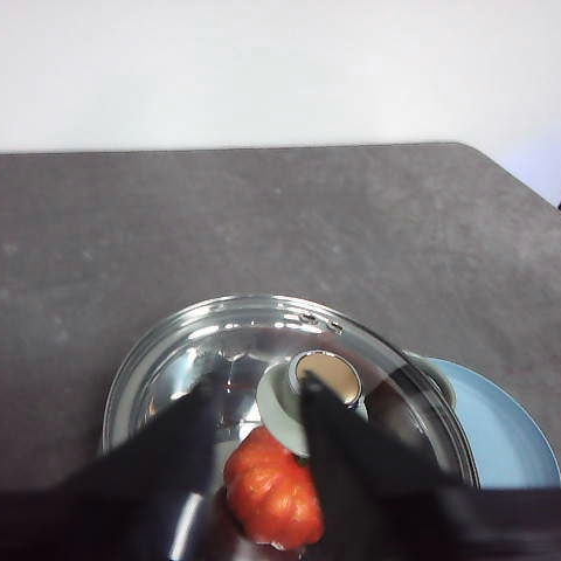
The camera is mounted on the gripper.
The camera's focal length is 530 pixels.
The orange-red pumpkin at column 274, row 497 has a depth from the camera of 33 cm.
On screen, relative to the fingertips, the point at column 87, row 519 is lower.
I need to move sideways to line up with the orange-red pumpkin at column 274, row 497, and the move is 1 cm right.
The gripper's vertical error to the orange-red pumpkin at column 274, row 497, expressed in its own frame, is 17 cm down.
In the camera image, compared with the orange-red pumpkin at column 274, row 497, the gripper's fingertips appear higher.
